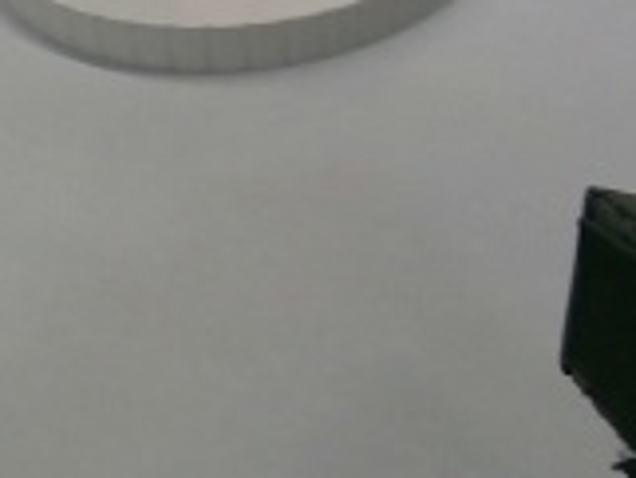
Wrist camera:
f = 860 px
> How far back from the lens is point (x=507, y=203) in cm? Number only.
20.2
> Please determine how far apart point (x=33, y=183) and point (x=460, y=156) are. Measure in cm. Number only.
10.3
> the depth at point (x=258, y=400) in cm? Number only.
17.2
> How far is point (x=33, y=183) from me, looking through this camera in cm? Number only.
20.2
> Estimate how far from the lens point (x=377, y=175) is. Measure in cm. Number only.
20.6
